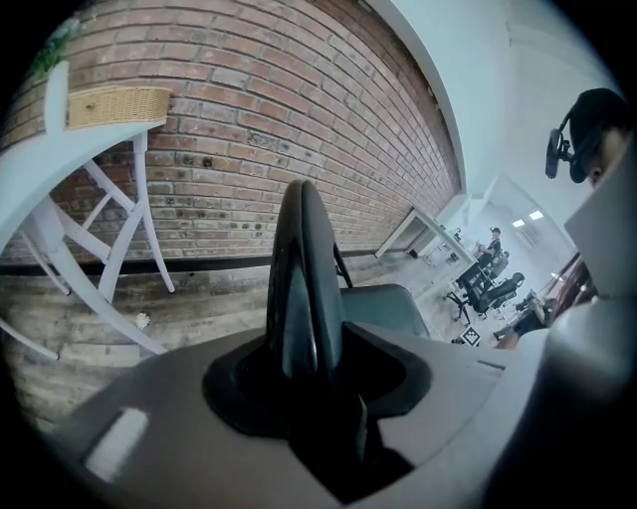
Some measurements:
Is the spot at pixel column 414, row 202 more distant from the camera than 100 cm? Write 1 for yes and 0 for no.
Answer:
1
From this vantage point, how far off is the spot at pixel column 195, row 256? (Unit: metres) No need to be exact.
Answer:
roughly 0.67 m
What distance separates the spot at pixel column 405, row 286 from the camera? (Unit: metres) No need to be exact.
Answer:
roughly 1.62 m
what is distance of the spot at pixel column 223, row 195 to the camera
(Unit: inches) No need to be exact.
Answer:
roughly 21 in
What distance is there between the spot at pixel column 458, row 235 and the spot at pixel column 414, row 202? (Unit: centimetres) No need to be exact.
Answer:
roughly 404 cm
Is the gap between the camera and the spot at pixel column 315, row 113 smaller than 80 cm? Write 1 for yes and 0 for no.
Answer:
1
